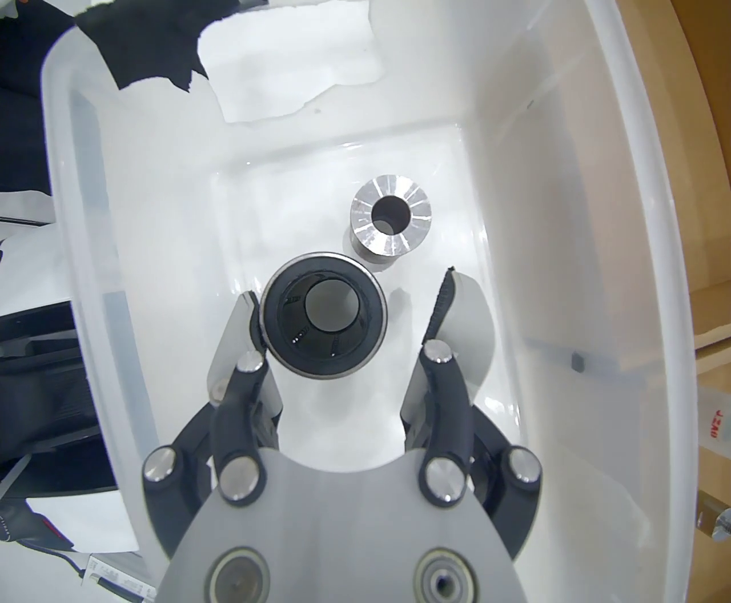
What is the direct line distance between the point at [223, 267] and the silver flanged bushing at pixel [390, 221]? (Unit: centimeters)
11.2

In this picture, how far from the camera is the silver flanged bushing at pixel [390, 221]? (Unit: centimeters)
13.2

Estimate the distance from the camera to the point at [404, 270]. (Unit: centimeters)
17.7

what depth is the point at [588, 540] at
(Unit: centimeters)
13.0

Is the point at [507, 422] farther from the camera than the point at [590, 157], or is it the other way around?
point at [507, 422]

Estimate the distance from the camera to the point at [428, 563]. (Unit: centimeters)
4.5

